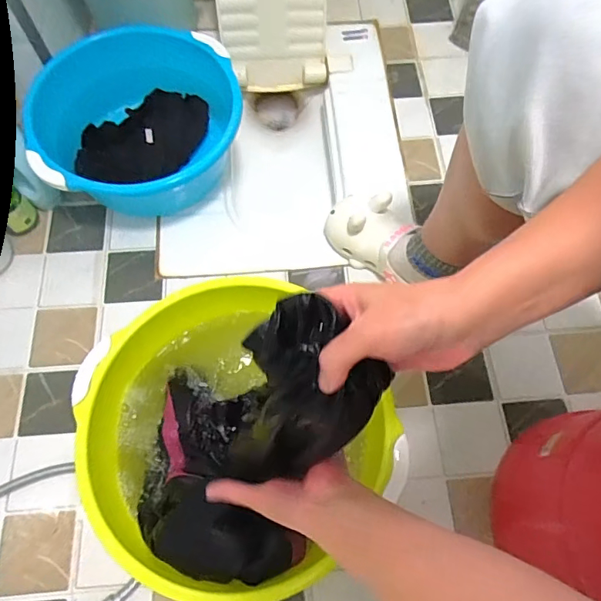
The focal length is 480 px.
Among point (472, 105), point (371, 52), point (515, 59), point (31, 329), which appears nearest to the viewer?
point (515, 59)

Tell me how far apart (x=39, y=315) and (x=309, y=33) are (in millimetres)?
748

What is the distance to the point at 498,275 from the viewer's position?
292 mm

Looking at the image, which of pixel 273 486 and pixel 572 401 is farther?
pixel 572 401

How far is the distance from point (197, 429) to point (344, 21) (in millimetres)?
905

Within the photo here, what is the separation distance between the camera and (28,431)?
0.691 meters

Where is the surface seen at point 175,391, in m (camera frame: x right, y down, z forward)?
(-0.162, 0.117, 0.620)

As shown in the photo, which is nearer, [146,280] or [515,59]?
[515,59]

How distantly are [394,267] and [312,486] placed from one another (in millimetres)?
423

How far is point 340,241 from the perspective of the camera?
78.9 centimetres

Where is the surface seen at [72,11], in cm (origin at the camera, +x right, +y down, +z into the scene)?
(-42.2, -53.5, 88.8)

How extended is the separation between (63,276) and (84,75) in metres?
0.353

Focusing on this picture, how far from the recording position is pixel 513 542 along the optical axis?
0.563m

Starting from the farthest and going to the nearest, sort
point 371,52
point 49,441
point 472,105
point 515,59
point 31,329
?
point 371,52, point 31,329, point 49,441, point 472,105, point 515,59

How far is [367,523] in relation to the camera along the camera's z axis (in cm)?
34.6

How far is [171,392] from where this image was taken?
2.036 ft

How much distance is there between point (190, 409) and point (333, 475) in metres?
0.276

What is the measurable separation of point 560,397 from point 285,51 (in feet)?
2.743

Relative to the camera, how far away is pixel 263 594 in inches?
19.10

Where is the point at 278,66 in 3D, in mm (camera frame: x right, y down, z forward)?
(-47, -496, 1015)

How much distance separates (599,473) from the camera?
49.4 centimetres

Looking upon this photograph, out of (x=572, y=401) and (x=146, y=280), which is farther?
(x=146, y=280)

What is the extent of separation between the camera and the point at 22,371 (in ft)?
2.382
